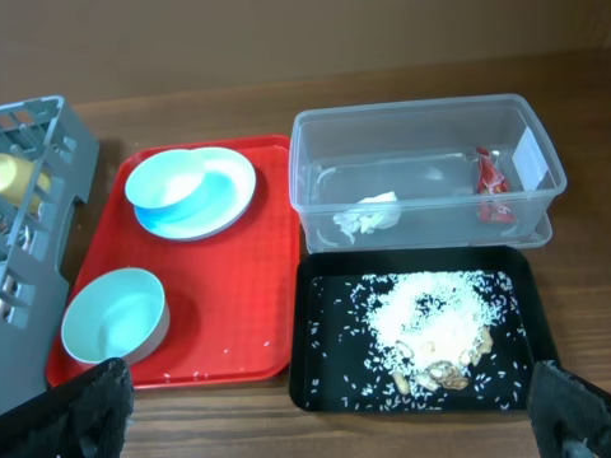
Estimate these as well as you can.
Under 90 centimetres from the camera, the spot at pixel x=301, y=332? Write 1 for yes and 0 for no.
1
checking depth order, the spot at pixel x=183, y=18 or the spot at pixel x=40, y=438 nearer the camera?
the spot at pixel x=40, y=438
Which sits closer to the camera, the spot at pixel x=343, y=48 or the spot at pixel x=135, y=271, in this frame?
the spot at pixel x=135, y=271
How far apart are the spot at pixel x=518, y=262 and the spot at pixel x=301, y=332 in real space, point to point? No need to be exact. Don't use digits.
twenty-six centimetres
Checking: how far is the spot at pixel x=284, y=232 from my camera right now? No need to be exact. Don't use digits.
fifty-seven centimetres
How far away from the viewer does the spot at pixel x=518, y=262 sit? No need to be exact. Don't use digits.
forty-six centimetres
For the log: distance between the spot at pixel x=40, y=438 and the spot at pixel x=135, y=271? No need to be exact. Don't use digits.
forty-seven centimetres
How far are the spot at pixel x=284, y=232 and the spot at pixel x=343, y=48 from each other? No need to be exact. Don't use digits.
forty centimetres
